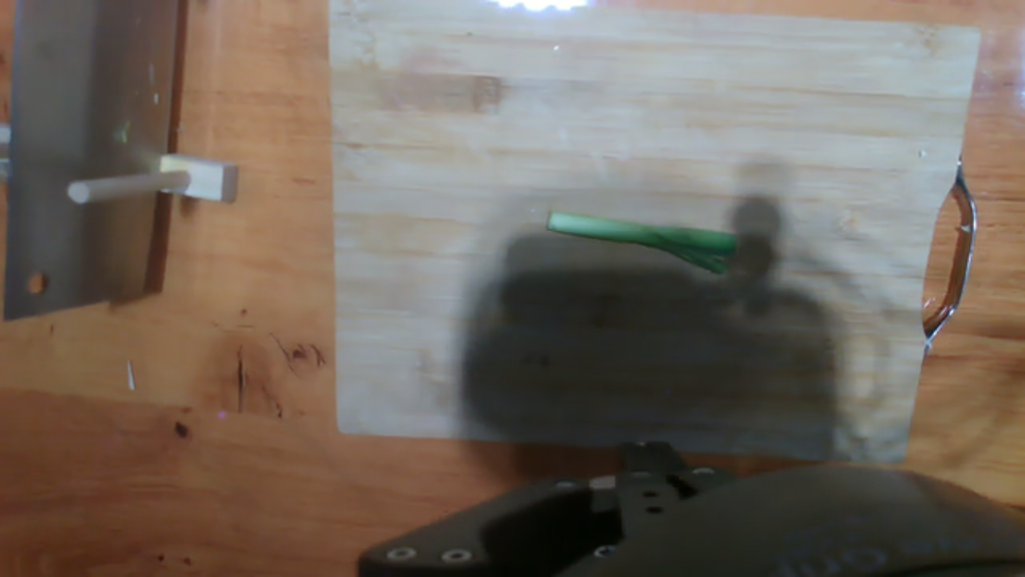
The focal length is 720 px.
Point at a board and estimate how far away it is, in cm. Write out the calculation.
Pixel: (763, 127)
Edge pixels: (335, 211), (929, 244)
Size in the image = sqrt((929 - 335)^2 + (244 - 211)^2) = 595 px
True size ≈ 32.2 cm
Distance = focal length * true size / size in the image = 720 * 32.2 / 595 = 39.0 cm
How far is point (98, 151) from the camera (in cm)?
34.5
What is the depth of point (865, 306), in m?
0.402
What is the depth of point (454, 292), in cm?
40.4
